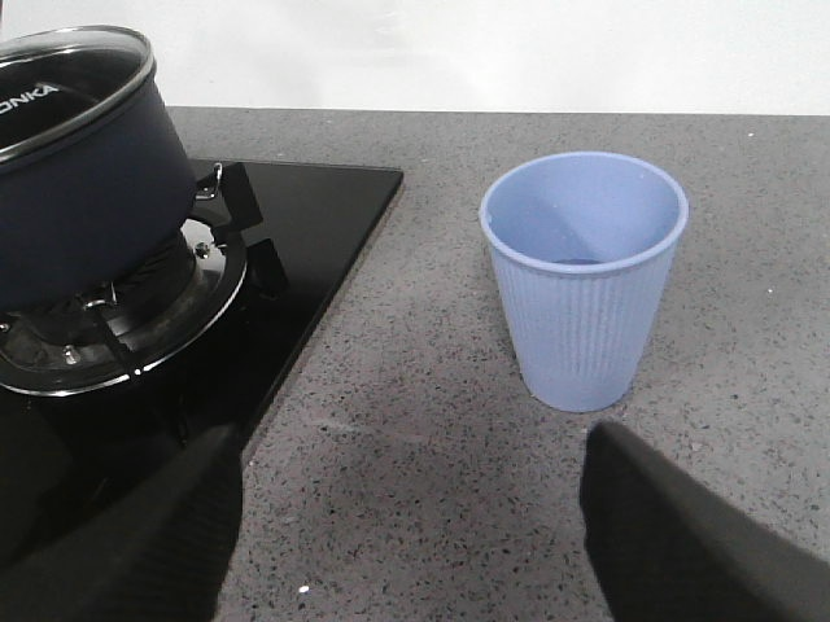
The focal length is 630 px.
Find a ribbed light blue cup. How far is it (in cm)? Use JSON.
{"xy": [584, 226], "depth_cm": 31.1}
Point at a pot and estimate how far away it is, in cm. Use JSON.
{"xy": [96, 175], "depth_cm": 31.5}
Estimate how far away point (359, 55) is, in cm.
56.3
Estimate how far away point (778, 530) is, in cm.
26.4
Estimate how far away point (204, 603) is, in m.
0.096
